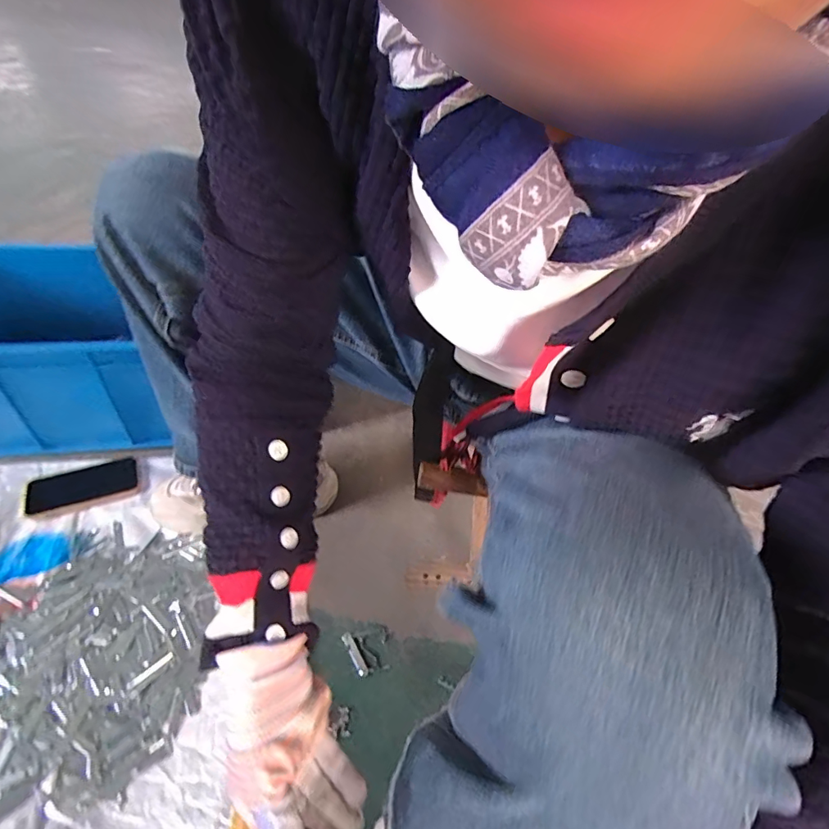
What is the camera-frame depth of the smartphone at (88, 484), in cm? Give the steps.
Edges: (23, 503), (140, 474)
True size parallel to the image plane ~ 17.7 cm
Size in the image = sqrt((140 - 23)**2 + (503 - 474)**2) = 121 px
Focal length ~ 470 px
Distance = focal length * true size / size in the image = 470 * 17.7 / 121 = 68.8 cm
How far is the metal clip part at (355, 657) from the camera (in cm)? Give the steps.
Edges: (346, 632), (367, 676)
True size parallel to the image plane ~ 6.0 cm
Size in the image = sqrt((367 - 346)**2 + (676 - 632)**2) = 49 px
Distance = focal length * true size / size in the image = 470 * 6.0 / 49 = 57.6 cm
